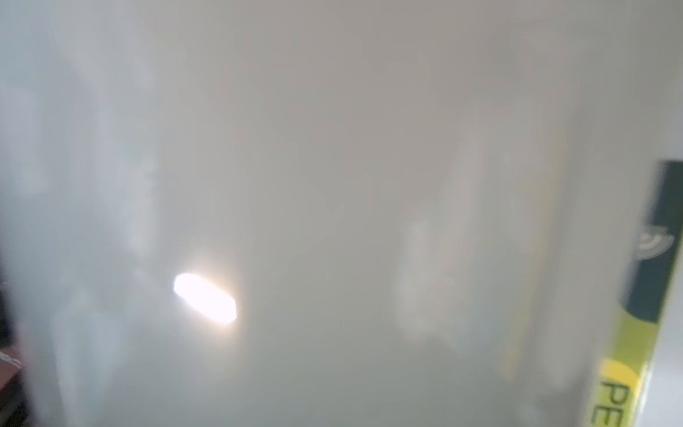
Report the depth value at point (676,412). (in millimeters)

118 millimeters or so.

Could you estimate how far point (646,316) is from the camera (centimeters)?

11 centimeters or so.

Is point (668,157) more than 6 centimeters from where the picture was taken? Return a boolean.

True

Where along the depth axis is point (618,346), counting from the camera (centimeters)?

Roughly 11 centimeters.

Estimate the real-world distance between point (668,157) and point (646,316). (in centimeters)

Looks like 4 centimeters.

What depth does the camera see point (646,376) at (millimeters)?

115 millimeters from the camera.

